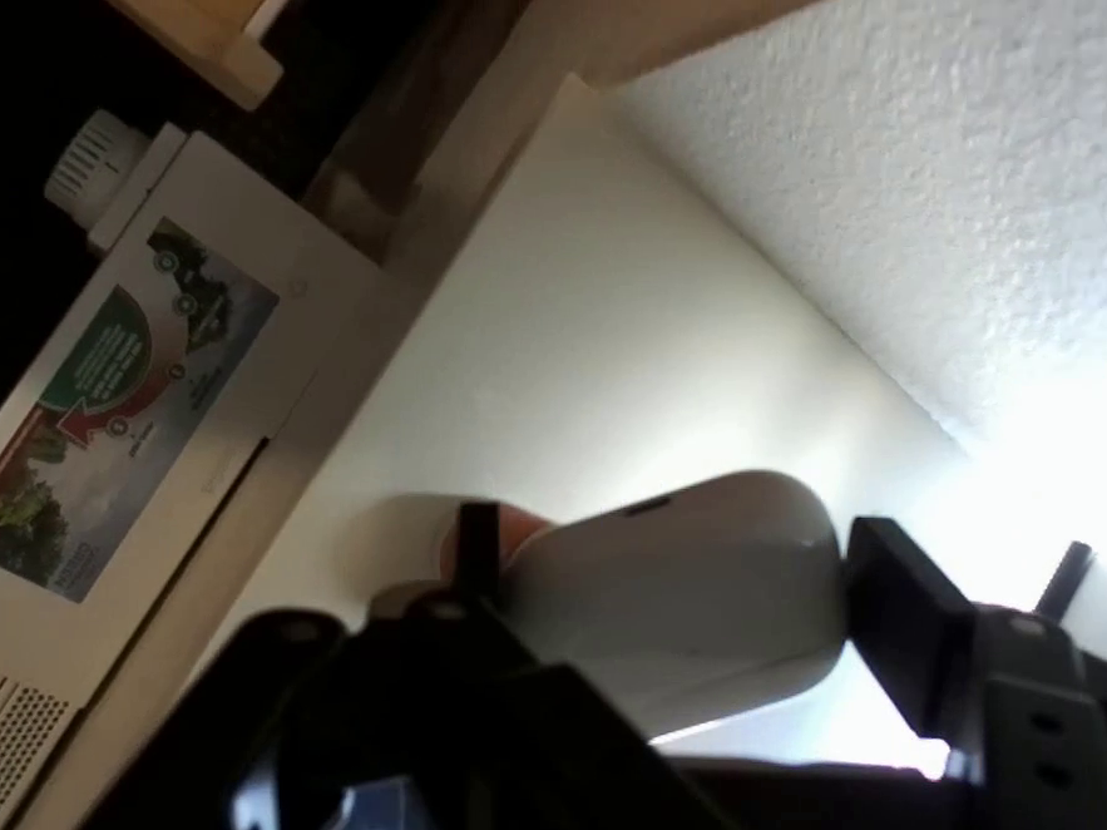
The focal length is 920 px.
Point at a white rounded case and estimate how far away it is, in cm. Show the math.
Position in the image: (688, 594)
Endpoints: (645, 501), (714, 719)
Apparent span = √((714 - 645)² + (719 - 501)²) = 229 px
Real span ≈ 4.1 cm
Distance = focal length × real span / apparent span = 920 × 4.1 / 229 = 16.5 cm
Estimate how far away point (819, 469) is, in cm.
49.4
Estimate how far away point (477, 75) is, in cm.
65.1
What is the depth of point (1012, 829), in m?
0.08
